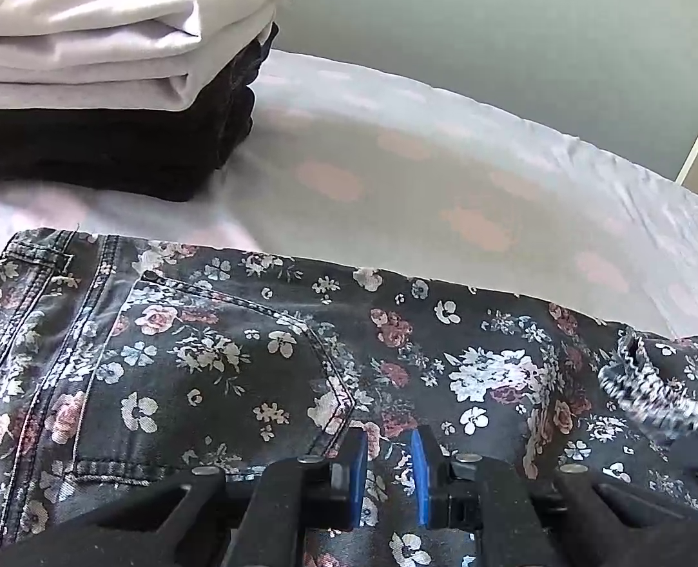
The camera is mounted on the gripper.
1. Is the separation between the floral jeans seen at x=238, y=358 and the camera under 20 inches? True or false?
True
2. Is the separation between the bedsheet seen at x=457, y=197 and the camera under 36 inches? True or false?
True
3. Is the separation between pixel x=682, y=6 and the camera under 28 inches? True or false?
False
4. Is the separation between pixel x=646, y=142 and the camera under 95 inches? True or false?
True
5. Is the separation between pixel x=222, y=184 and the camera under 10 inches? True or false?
False
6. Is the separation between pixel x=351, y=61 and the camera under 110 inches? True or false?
True
